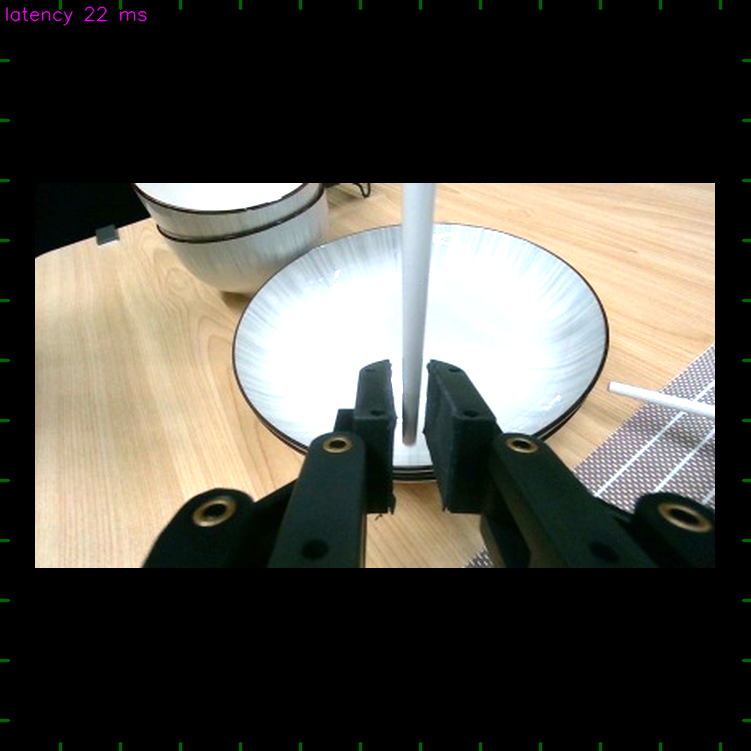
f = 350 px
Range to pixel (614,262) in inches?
9.7 inches.
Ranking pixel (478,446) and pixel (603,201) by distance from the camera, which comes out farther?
Pixel (603,201).
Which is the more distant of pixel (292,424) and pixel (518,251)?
Pixel (518,251).
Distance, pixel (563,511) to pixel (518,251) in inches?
7.4 inches.
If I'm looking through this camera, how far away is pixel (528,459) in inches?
2.6 inches.
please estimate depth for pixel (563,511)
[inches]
2.1 inches.
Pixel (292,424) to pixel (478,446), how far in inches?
4.0 inches.
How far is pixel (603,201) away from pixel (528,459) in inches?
13.7 inches.
